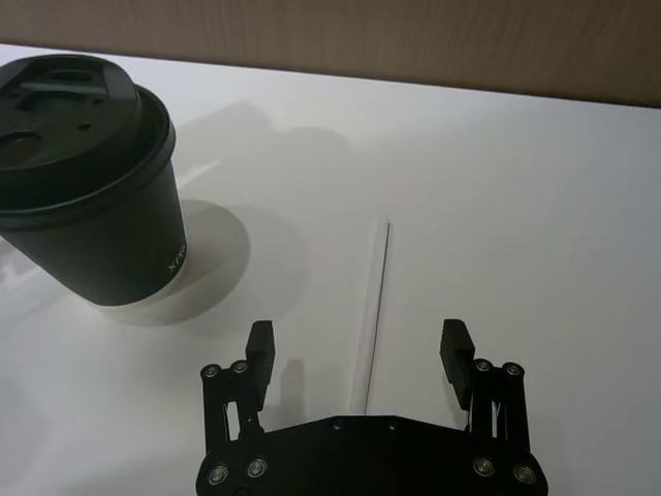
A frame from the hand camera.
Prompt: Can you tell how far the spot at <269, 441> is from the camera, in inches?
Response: 4.4 inches

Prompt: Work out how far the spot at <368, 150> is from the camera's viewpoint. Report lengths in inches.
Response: 12.4 inches

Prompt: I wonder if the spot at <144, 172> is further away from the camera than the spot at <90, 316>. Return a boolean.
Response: False

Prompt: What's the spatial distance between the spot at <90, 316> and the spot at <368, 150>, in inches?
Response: 8.6 inches

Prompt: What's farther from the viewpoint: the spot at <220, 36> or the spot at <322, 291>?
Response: The spot at <220, 36>

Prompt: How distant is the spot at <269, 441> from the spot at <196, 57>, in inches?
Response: 14.9 inches

